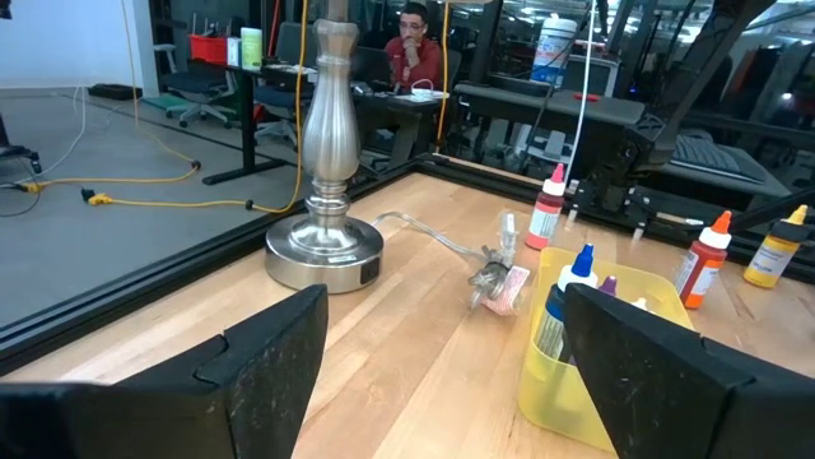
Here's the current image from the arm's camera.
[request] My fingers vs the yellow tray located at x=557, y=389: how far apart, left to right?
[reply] Right: 0.084 meters.
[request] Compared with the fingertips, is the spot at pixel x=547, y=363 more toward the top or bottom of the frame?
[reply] Bottom.
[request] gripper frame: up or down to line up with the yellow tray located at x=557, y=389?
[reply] Down.
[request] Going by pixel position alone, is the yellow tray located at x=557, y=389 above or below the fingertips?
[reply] Below.
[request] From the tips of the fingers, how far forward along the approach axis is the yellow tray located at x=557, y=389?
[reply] 0.119 meters.
